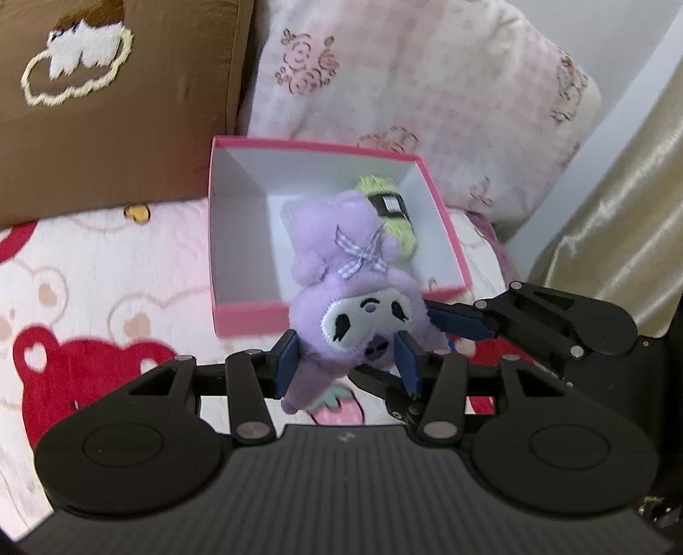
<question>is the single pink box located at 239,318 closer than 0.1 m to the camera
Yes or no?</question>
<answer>no</answer>
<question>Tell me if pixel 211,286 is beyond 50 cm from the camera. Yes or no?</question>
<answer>no</answer>
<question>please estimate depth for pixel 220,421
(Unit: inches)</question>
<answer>11.3 in</answer>
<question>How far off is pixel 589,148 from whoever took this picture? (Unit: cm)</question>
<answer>67.3 cm</answer>
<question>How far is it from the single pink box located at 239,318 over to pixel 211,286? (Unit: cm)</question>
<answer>4.0 cm</answer>
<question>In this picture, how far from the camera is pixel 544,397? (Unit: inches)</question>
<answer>2.4 in</answer>
